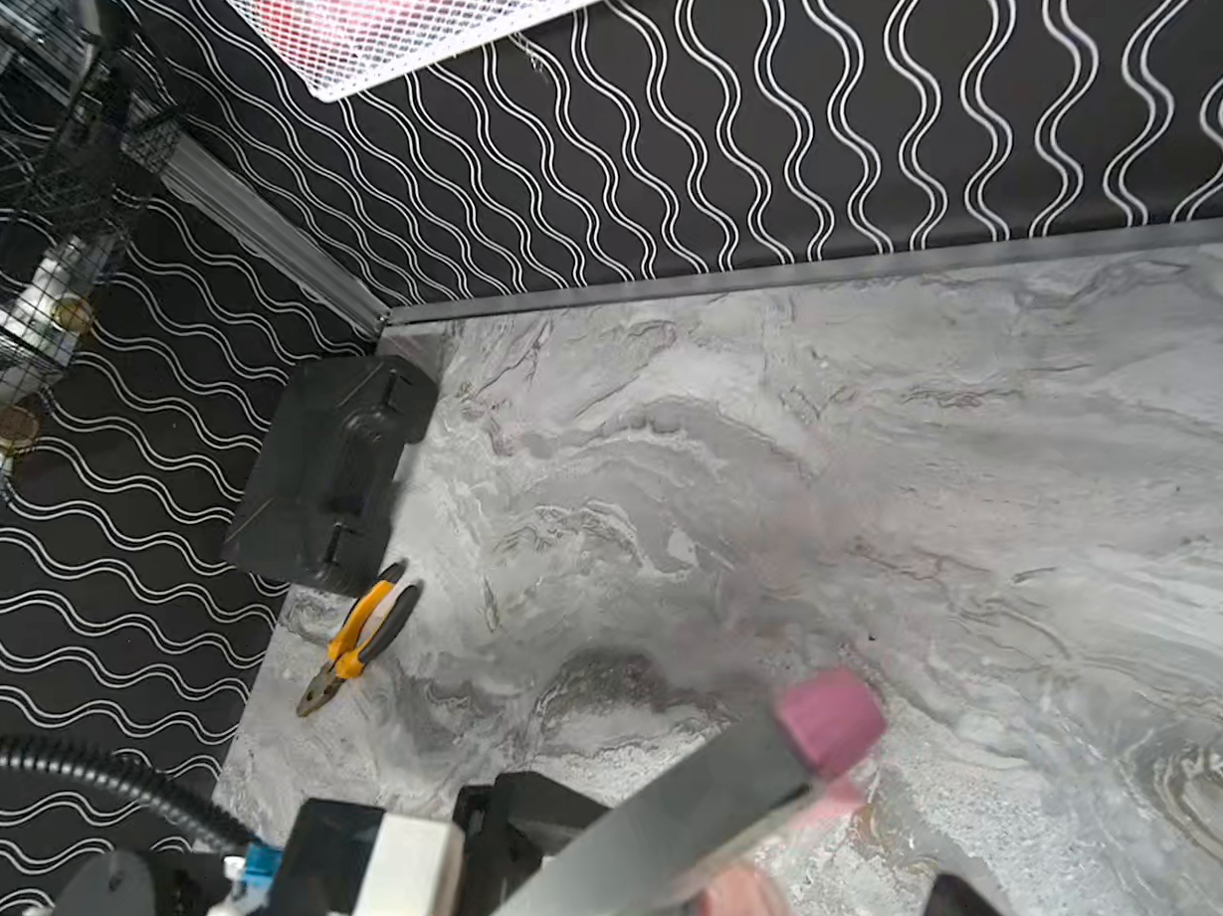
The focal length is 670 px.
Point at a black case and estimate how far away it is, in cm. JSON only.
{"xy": [310, 528], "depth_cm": 65.4}
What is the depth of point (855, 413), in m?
0.50
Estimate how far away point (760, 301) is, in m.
0.57
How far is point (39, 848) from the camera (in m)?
0.62
